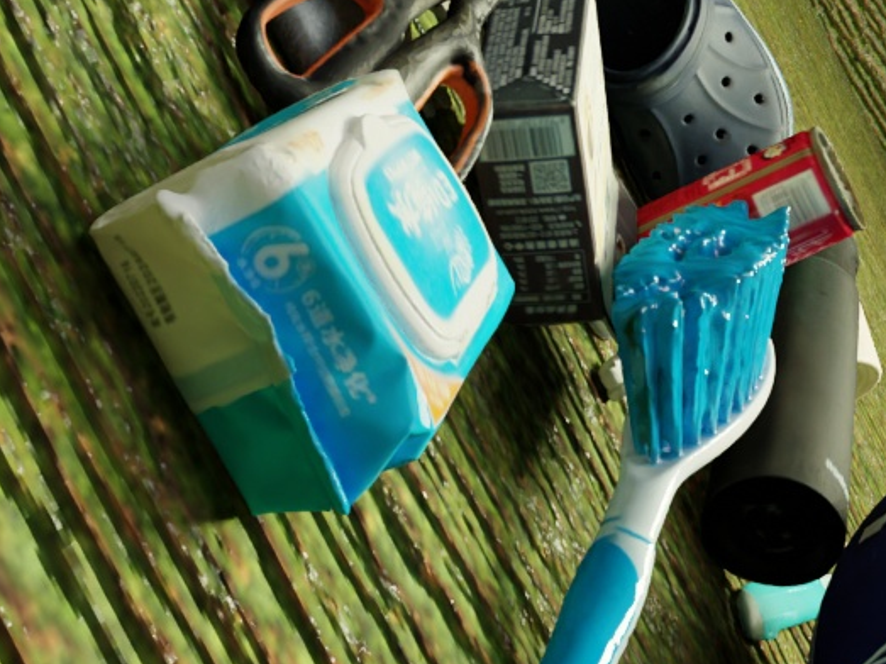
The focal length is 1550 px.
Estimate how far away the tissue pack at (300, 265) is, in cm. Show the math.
Edge pixels: (233, 141), (418, 458)
True size parallel to the image plane ~ 10.1 cm
Size in the image = sqrt((418 - 233)**2 + (458 - 141)**2) = 367 px
Distance = focal length * true size / size in the image = 1550 * 10.1 / 367 = 42.7 cm
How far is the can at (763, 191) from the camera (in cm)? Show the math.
Edge pixels: (637, 233), (830, 144)
True size parallel to the image plane ~ 9.8 cm
Size in the image = sqrt((830 - 637)**2 + (233 - 144)**2) = 213 px
Distance = focal length * true size / size in the image = 1550 * 9.8 / 213 = 71.3 cm
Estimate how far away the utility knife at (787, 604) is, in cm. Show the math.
Edge pixels: (733, 605), (824, 596)
True size parallel to the image plane ~ 4.8 cm
Size in the image = sqrt((824 - 733)**2 + (605 - 596)**2) = 91 px
Distance = focal length * true size / size in the image = 1550 * 4.8 / 91 = 81.8 cm
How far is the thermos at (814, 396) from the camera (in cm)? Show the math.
Edge pixels: (799, 261), (772, 585)
True size parallel to the image plane ~ 17.1 cm
Size in the image = sqrt((799 - 772)**2 + (585 - 261)**2) = 325 px
Distance = focal length * true size / size in the image = 1550 * 17.1 / 325 = 81.6 cm
